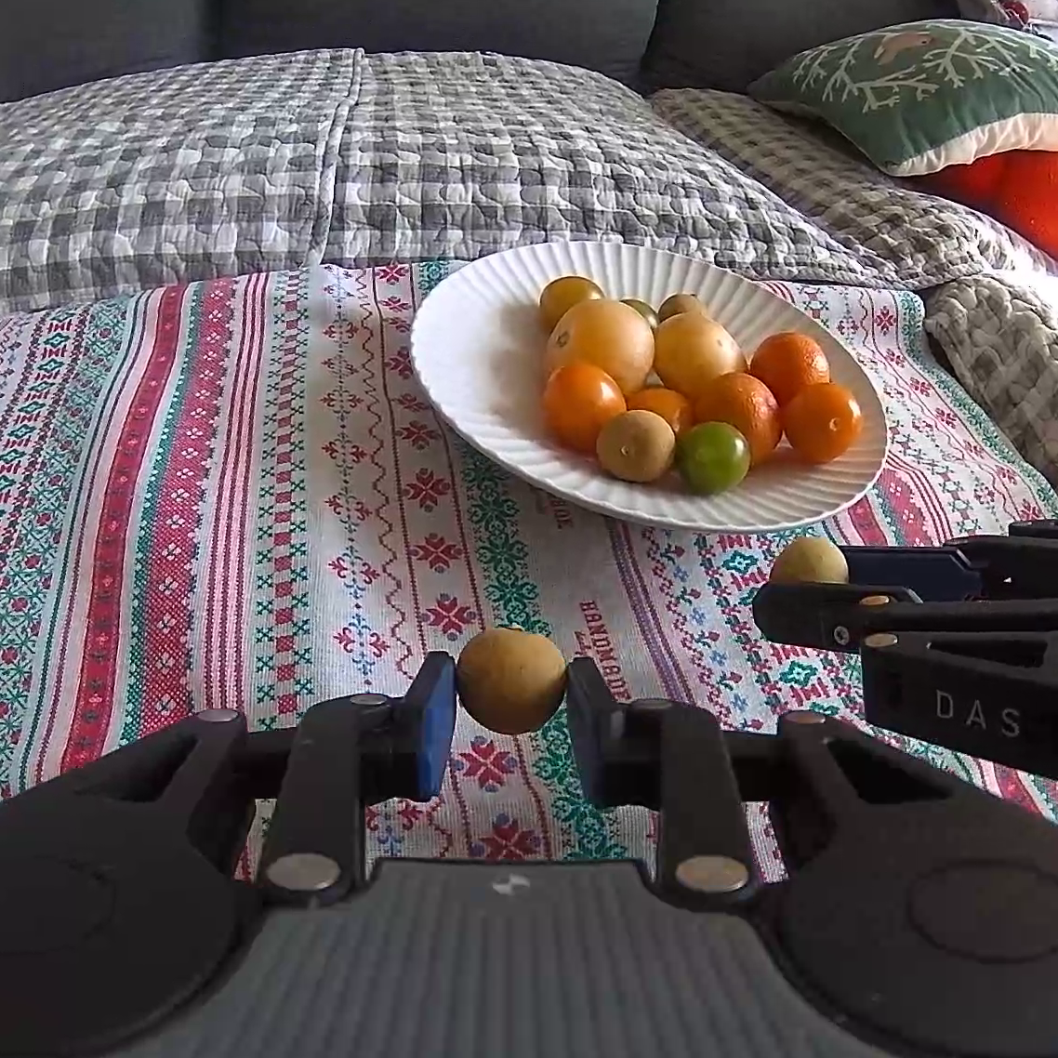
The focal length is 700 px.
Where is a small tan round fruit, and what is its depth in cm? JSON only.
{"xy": [512, 680], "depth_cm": 14.4}
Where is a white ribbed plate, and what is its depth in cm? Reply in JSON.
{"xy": [464, 395], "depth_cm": 26.2}
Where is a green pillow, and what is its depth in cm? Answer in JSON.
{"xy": [947, 90], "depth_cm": 42.7}
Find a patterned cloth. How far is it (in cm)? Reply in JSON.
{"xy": [112, 526], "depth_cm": 23.3}
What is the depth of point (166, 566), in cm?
22.3
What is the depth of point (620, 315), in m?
0.283
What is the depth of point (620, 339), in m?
0.278
